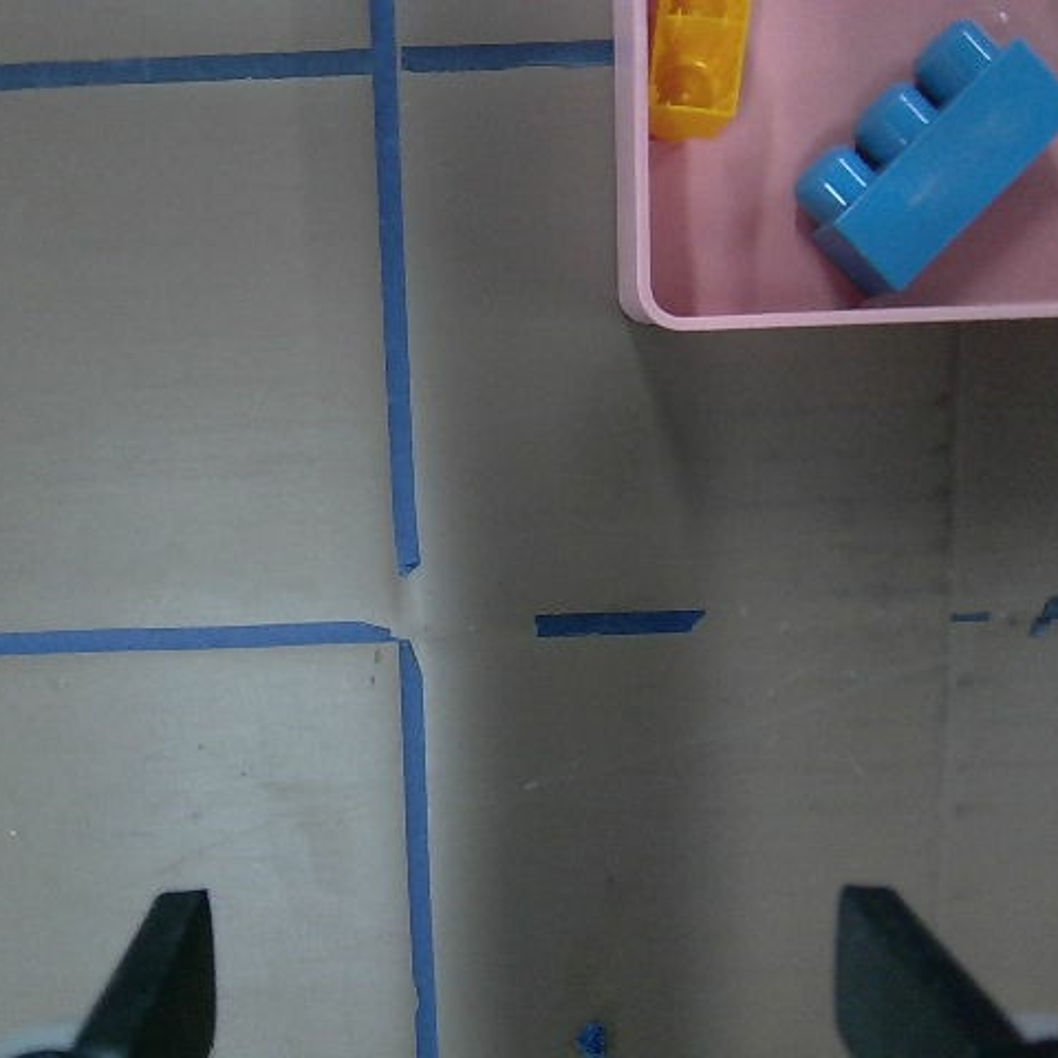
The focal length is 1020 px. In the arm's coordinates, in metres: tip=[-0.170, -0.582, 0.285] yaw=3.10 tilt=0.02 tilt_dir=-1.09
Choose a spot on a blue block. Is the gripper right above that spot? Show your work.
Blue block: pixel (942, 144)
Going straight down, the gripper lands at: (491, 600)
Offset right in the image ≈ 0.172 m
Offset up in the image ≈ 0.179 m
Image right, in the arm's axes = (cos(yaw), sin(yaw)) = (cos(3.10), sin(3.10)) = (-0.999, 0.042)
Image up, in the arm's axes = (-sin(yaw), cos(yaw)) = (-0.042, -0.999)
Move = offset right × image right + offset up × image up = 0.172 × (-0.999, 0.042) + 0.179 × (-0.042, -0.999) = (-0.179, -0.172) m
Target = tip + move = (-0.170, -0.582) + (-0.179, -0.172) = (-0.349, -0.754) m
Distance to move = √((-0.179)² + (-0.172)²) = 0.248 m
Lined up (within 0.02 m)? 0.248 ≥ 0.02, so no
